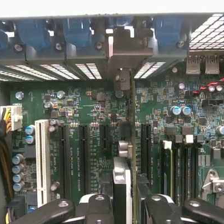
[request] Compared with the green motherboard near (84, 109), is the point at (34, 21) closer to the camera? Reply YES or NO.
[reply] YES
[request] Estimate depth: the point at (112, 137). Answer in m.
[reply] Its depth is about 0.220 metres.
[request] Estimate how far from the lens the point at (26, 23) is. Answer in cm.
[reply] Its depth is about 9.3 centimetres.
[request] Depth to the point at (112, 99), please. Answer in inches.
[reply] Maybe 8.6 inches.
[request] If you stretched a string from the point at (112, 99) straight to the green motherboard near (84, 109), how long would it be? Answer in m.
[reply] roughly 0.029 metres
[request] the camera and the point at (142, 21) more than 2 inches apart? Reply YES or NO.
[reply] YES
